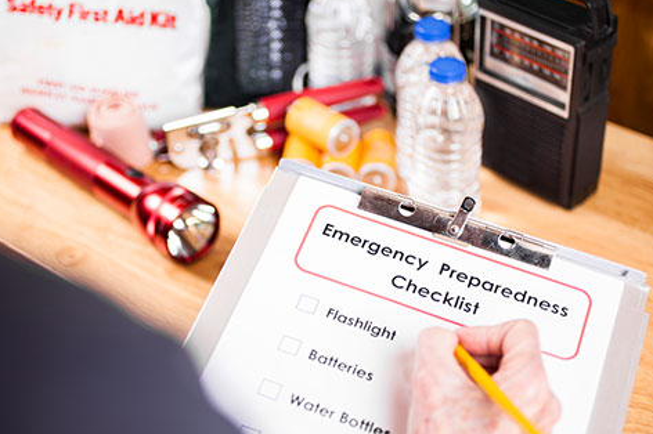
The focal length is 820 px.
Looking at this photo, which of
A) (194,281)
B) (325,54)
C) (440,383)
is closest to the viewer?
(440,383)

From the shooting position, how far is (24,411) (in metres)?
0.30

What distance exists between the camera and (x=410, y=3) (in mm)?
1157

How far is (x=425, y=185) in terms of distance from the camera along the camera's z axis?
987 mm

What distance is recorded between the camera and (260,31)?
3.70ft

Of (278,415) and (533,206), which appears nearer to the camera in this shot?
(278,415)

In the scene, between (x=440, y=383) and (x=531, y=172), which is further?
(x=531, y=172)

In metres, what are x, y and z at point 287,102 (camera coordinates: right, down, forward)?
(-0.05, -0.15, 1.07)

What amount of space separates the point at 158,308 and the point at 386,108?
0.47 m

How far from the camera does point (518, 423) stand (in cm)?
58

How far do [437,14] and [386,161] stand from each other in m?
0.23

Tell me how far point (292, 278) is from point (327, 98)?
448mm

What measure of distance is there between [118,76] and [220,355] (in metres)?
0.53

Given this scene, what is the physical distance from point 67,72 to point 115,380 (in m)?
0.84

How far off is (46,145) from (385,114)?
46 cm

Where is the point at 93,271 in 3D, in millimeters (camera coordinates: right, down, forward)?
(-268, 63, 931)

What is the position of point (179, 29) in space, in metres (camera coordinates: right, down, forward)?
(-0.19, -0.24, 1.04)

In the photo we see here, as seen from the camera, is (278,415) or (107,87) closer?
(278,415)

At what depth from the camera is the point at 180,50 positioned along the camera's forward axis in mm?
1053

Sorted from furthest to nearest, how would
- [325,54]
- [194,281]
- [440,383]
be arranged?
1. [325,54]
2. [194,281]
3. [440,383]

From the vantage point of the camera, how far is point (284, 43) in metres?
1.15

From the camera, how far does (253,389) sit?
0.65m

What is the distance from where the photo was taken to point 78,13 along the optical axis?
104 cm
